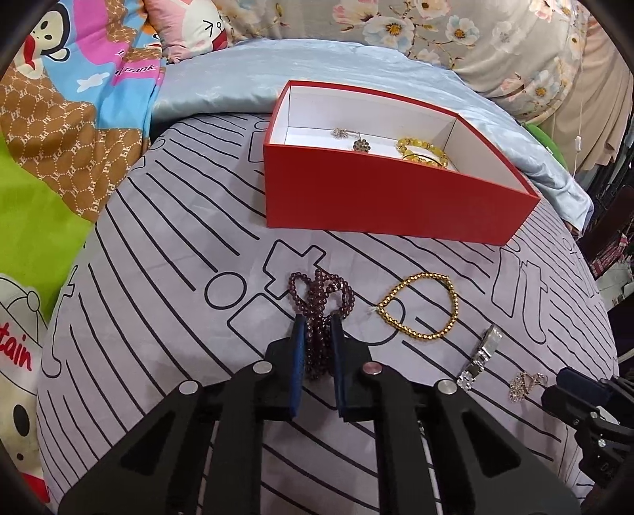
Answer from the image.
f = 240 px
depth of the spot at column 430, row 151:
285 mm.
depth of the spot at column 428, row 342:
134 mm.
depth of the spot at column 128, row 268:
134 mm.
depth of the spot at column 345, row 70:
423 mm.
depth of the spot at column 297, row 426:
100 mm.
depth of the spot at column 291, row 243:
166 mm.
